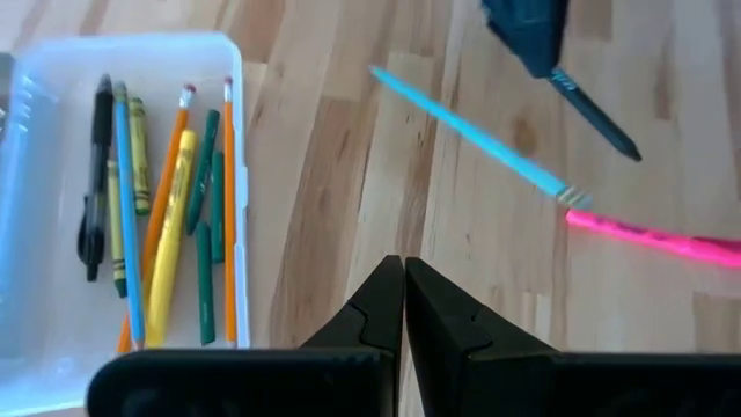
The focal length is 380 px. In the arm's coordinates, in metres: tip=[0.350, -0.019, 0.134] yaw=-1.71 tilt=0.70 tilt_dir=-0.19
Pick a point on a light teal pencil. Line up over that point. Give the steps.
Light teal pencil: pixel (469, 130)
Spot straight below the gripper: (382, 315)
Gap right in the picture ≈ 0.064 m
Gap up in the picture ≈ 0.130 m
Picture right, in the arm's axes = (cos(yaw), sin(yaw)) = (cos(-1.71), sin(-1.71)) = (-0.139, -0.990)
Picture up, in the arm's axes = (-sin(yaw), cos(yaw)) = (0.990, -0.139)
Move = gap right × picture right + gap up × picture up = 0.064 × (-0.139, -0.990) + 0.130 × (0.990, -0.139) = (0.120, -0.081) m
New position = tip + move = (0.350, -0.019) + (0.120, -0.081) = (0.470, -0.100) m
Distance to move = √(0.120² + (-0.081)²) = 0.145 m
Lined up before moving (within 0.02 m)? 0.145 ≥ 0.02, so no
